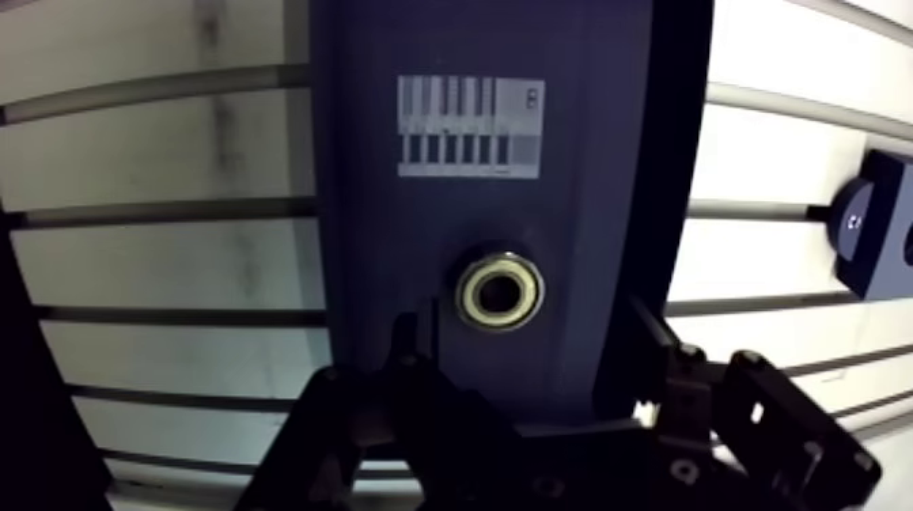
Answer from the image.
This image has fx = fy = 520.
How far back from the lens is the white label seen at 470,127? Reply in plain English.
The estimated depth of the white label seen at 470,127 from the camera is 6.9 inches.

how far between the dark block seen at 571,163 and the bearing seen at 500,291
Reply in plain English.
distance from the dark block seen at 571,163 to the bearing seen at 500,291 is roughly 2.2 inches

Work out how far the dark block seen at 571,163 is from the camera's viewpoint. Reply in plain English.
The dark block seen at 571,163 sits 7.2 inches from the camera.

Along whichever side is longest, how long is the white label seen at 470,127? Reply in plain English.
In real life, the white label seen at 470,127 is about 2.0 inches long.

